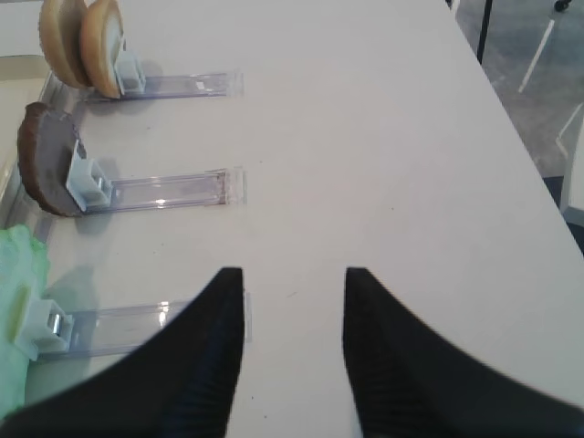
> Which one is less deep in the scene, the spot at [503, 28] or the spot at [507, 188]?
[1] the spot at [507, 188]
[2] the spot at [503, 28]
1
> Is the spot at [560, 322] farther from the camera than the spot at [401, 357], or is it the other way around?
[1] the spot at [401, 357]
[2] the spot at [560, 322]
2
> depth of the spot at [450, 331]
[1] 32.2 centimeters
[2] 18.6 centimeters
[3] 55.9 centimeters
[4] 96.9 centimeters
1
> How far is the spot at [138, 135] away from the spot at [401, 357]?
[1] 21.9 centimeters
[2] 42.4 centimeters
2
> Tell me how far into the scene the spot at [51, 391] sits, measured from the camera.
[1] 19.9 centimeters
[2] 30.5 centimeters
2
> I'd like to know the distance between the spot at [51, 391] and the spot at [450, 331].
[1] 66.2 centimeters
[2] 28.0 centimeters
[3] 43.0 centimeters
2
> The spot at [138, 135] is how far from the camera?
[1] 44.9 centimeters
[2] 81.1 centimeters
1
